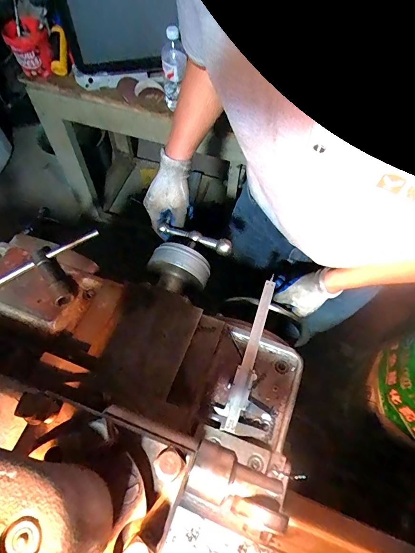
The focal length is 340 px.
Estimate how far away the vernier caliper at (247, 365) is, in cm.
49.2
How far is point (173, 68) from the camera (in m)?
0.955
